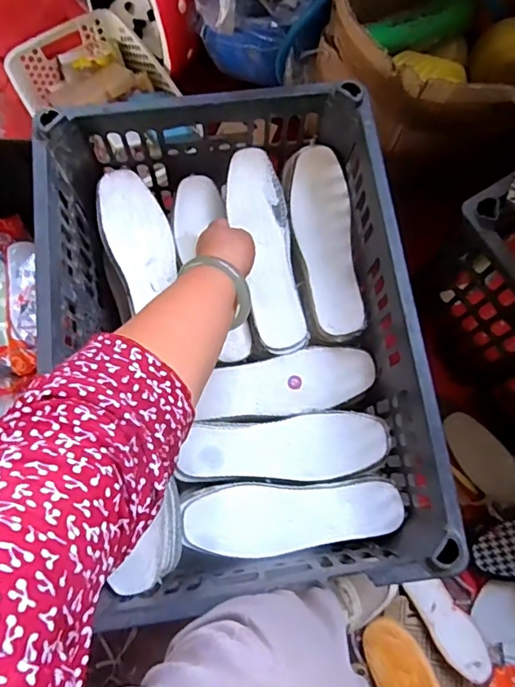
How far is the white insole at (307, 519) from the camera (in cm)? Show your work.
Edges: (183, 523), (404, 515)
Physical size ≈ 22.4 cm
Size in pixels = √((404 − 183)² + (523 − 515)²) = 221 px
Focal length ≈ 510 px
Distance from the camera = focal length × physical size ÷ size in pixels = 510 × 22.4 ÷ 221 = 51.7 cm
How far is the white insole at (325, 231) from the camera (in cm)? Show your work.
Edges: (310, 145), (338, 342)
Physical size ≈ 22.7 cm
Size in pixels = √((338 − 310)² + (342 − 145)²) = 199 px
Distance from the camera = focal length × physical size ÷ size in pixels = 510 × 22.7 ÷ 199 = 58.2 cm
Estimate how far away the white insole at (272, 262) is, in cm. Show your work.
Edges: (242, 149), (287, 353)
Physical size ≈ 23.9 cm
Size in pixels = √((287 − 242)² + (353 − 149)²) = 209 px
Distance from the camera = focal length × physical size ÷ size in pixels = 510 × 23.9 ÷ 209 = 58.3 cm
